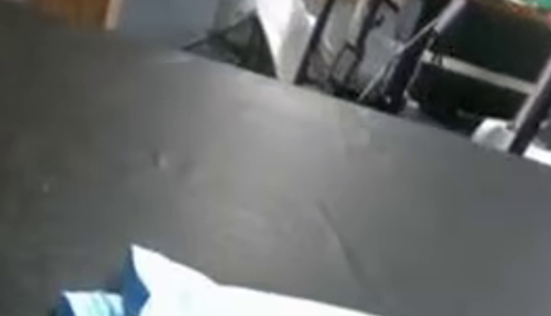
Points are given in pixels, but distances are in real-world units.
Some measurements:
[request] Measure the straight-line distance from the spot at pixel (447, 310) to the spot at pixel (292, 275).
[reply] 8.5 cm
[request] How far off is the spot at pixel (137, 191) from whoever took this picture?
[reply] 35.3 cm
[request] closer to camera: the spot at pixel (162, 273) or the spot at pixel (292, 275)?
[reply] the spot at pixel (162, 273)
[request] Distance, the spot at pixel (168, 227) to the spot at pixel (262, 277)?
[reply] 5.2 cm
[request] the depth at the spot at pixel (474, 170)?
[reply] 58.0 cm
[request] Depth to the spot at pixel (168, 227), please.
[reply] 33.2 cm
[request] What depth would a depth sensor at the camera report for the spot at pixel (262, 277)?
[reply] 32.3 cm
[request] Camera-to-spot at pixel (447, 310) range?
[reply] 36.3 cm
